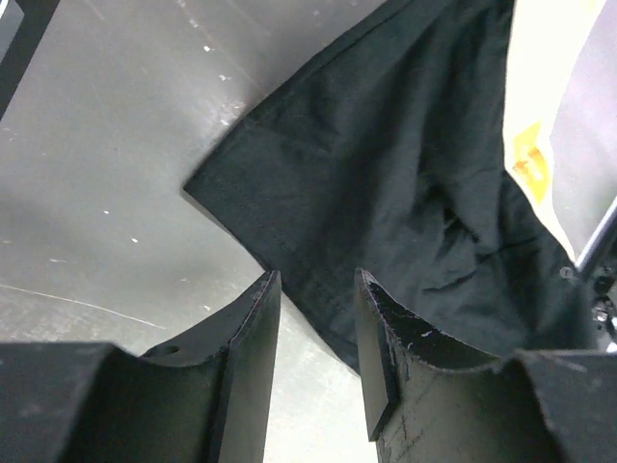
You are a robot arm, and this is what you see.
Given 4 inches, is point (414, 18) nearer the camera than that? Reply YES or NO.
NO
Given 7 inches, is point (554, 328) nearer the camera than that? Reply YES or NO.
NO
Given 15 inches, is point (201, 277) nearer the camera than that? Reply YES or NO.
YES
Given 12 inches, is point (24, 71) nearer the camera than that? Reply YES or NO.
YES
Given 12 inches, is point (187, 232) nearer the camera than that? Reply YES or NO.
YES
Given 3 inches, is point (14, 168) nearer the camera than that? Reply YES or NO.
NO
